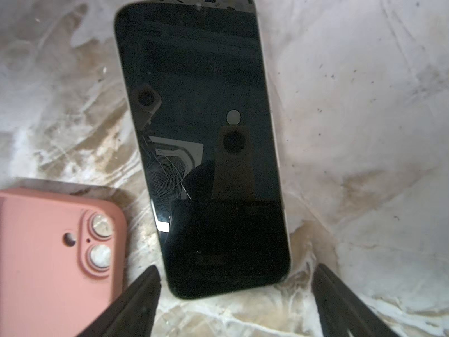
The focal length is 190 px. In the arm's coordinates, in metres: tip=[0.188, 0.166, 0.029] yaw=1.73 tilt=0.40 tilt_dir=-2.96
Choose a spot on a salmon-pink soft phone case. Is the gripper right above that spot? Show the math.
Salmon-pink soft phone case: at (43, 293)
Where the gripper would land: (236, 257)
Error right in the picture ~ -0.112 m
Error up in the picture ~ -0.019 m
Picture right, in the arm's axes = (cos(yaw), sin(yaw)) = (cos(1.73), sin(1.73)) = (-0.159, 0.987)
Picture up, in the arm's axes = (-sin(yaw), cos(yaw)) = (-0.987, -0.159)
Move = error right * picture right + error up * picture up = -0.112 * (-0.159, 0.987) + (-0.019) * (-0.987, -0.159) = (0.037, -0.108) m
Goal = tip + move = (0.188, 0.166) + (0.037, -0.108) = (0.225, 0.058) m
Length of the move = sqrt(0.037**2 + (-0.108)**2) = 0.114 m
Lined up (within 0.02 m)? 0.114 >= 0.02, so no
